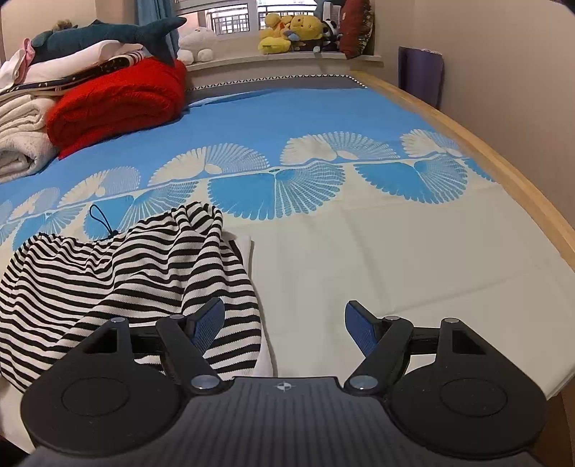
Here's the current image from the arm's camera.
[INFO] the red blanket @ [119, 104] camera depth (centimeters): 71.2
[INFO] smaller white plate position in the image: Not in frame.
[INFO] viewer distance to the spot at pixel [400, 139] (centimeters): 61.0
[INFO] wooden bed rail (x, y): [503, 172]
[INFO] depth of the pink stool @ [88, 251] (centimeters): Pink stool not visible.
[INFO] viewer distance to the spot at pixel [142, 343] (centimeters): 7.8
